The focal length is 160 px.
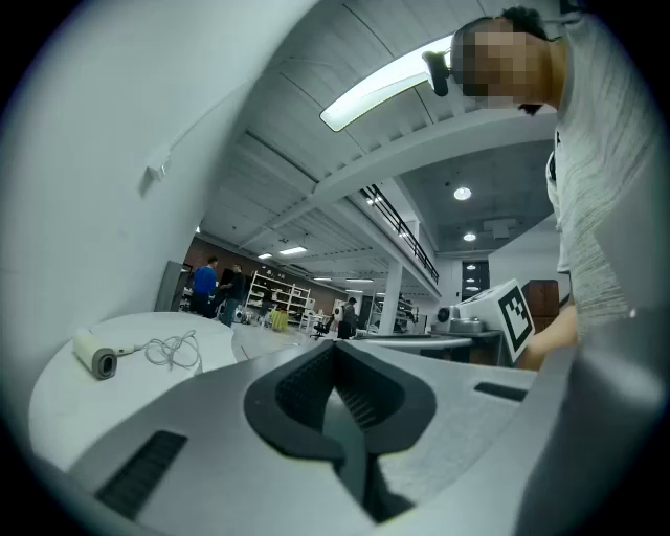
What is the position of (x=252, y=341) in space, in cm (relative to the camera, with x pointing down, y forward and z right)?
(187.0, 337.1, -196.1)

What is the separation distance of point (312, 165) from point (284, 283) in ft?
13.775

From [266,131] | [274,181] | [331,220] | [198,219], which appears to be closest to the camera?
[266,131]

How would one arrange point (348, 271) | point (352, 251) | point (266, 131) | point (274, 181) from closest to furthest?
point (266, 131) < point (274, 181) < point (352, 251) < point (348, 271)

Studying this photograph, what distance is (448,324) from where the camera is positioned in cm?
14.3

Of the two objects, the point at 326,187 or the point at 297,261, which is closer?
the point at 326,187

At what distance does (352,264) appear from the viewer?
15.366 feet

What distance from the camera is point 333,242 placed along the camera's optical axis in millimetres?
3842

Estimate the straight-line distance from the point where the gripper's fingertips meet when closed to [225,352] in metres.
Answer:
0.712

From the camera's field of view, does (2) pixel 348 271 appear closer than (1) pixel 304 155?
No

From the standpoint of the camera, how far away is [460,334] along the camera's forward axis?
12.2cm

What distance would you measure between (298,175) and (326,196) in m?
0.450

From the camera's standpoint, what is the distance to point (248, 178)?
7.019ft

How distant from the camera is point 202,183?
100.7 centimetres

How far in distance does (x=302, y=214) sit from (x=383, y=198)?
1929 mm

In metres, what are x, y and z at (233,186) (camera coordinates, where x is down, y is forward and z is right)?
(-1.377, 2.341, -1.750)

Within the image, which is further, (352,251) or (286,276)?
(286,276)

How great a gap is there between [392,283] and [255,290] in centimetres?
428.4

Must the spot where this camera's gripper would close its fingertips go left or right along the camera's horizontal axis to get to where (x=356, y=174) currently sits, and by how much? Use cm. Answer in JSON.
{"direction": "right", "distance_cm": 22.7}

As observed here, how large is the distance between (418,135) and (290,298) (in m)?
5.154

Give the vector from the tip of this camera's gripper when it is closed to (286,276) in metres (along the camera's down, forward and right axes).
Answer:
(0.357, 5.194, -1.640)

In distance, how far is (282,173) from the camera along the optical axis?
5.592 ft

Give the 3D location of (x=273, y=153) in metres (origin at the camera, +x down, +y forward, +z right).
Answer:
(-1.345, 1.600, -0.719)

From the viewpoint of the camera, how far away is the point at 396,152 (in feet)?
3.727

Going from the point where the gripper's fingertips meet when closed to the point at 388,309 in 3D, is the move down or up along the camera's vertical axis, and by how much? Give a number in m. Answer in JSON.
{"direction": "down", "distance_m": 0.912}

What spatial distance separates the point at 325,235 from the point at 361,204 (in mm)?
1361

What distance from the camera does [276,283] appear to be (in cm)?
517.5
